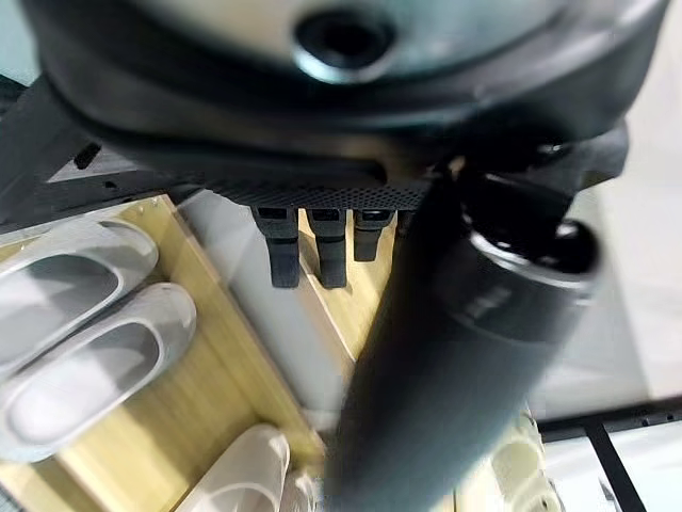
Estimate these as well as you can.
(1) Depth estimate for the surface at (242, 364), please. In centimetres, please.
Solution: I'd say 47.1 centimetres.
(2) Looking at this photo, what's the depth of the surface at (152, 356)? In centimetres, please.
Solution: I'd say 35.7 centimetres.
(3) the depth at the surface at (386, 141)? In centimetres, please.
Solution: I'd estimate 5.5 centimetres.
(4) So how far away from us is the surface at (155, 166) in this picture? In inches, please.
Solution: Maybe 2.4 inches.
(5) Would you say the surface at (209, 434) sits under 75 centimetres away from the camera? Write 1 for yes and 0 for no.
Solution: 1
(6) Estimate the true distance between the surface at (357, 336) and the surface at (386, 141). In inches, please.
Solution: 7.0 inches
